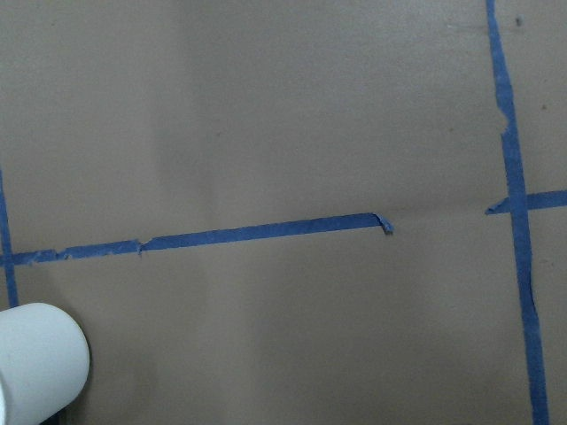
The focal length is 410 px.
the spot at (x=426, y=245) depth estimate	0.272 metres
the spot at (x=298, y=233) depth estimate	0.291 metres
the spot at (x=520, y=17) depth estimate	0.257 metres
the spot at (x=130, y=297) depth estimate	0.322 metres
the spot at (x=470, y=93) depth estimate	0.264 metres
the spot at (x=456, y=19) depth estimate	0.265 metres
